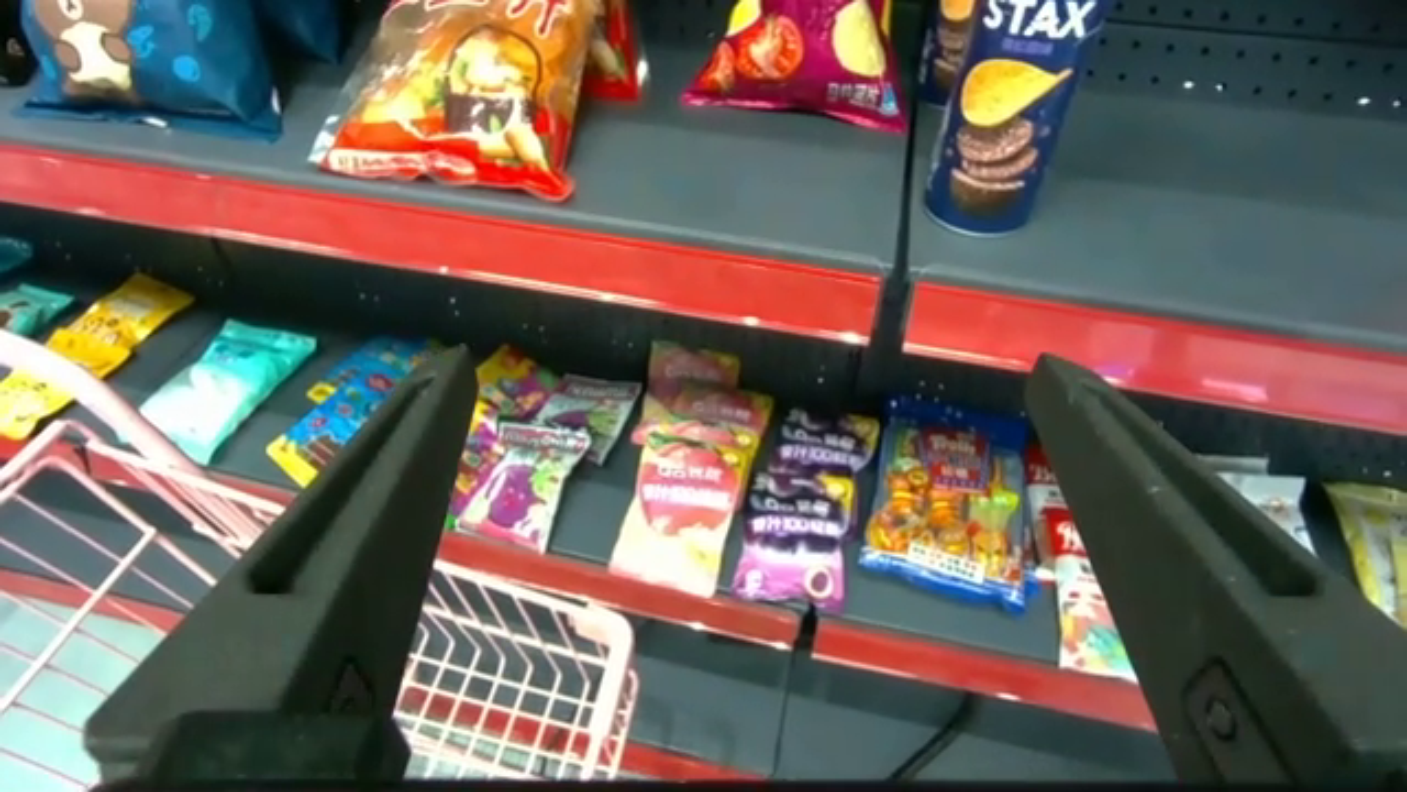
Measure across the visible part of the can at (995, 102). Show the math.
True span ≈ 5.9 cm
Edges: (957, 90), (1061, 125)
Span in pixels = √((1061 - 957)² + (125 - 90)²) = 110 px
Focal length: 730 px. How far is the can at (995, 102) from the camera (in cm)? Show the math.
Distance = focal length × true span / span in pixels = 730 × 5.9 / 110 = 39.2 cm
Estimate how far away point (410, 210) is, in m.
0.454
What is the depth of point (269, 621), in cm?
7.7
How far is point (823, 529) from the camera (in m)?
0.749
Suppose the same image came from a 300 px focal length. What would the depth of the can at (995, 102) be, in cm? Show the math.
Distance = focal length × true span / span in pixels = 300 × 5.9 / 110 = 16.1 cm
